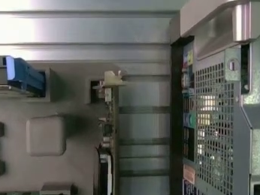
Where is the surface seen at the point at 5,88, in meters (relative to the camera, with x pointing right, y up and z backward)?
(-0.093, 0.007, -0.215)

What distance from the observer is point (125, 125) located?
1.218 feet

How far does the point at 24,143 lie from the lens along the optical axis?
0.348 meters

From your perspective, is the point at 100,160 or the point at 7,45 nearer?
the point at 100,160

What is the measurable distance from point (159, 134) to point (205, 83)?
4.16 inches

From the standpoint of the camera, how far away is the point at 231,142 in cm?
24.1

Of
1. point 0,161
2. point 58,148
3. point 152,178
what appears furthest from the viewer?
point 152,178

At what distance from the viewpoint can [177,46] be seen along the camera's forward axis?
1.188ft

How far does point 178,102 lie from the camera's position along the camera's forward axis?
14.23 inches

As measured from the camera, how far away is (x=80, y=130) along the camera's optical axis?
1.173 feet

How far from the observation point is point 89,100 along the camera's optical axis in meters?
0.322

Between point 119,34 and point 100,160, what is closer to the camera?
point 100,160

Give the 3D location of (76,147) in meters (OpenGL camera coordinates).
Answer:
(-0.065, -0.061, -0.357)

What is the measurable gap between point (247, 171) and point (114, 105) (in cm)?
13.1

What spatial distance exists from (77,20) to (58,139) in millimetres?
197

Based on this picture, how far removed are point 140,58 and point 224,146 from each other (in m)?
0.166

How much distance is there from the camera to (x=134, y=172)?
1.216 ft
